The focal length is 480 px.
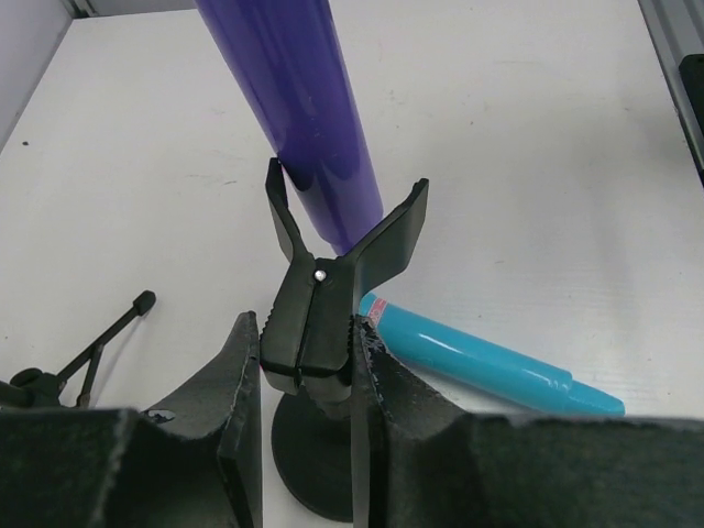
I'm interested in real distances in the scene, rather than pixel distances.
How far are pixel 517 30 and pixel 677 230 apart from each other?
11.05 inches

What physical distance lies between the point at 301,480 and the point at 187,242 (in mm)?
235

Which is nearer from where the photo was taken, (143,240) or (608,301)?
(608,301)

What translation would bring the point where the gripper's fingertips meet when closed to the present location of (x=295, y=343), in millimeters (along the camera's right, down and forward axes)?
(-5, 2, -21)

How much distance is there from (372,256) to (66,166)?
1.547 ft

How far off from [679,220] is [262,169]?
1.212 feet

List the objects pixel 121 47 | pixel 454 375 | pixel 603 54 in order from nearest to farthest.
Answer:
pixel 454 375
pixel 603 54
pixel 121 47

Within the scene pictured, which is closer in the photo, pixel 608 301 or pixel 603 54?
pixel 608 301

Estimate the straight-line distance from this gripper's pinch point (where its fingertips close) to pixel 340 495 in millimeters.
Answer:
200

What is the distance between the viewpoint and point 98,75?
56.1 cm

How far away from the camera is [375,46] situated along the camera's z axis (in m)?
0.537

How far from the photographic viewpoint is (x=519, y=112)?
47.0cm

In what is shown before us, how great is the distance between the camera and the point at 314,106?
134 mm

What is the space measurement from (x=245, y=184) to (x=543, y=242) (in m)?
0.276

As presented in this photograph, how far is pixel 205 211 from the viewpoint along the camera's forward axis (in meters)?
0.442

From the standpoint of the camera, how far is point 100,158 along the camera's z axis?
491 millimetres

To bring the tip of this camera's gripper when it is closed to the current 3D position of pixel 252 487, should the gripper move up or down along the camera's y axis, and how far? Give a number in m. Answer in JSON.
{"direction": "down", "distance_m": 0.020}

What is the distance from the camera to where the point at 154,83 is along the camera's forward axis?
1.782 ft

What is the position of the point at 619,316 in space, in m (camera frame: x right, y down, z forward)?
(0.203, 0.040, 0.364)

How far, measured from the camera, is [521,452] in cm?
3.5

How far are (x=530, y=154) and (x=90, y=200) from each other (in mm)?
436

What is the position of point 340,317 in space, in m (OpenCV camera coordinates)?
(-0.004, 0.015, 0.135)

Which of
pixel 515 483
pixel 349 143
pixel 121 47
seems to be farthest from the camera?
pixel 121 47

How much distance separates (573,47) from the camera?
0.507 metres

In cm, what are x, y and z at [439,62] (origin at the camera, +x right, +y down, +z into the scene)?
(9.4, -21.9, 51.5)

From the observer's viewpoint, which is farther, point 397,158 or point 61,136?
point 61,136

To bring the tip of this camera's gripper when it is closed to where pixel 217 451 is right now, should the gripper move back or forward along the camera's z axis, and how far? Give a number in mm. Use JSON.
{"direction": "back", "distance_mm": 95}
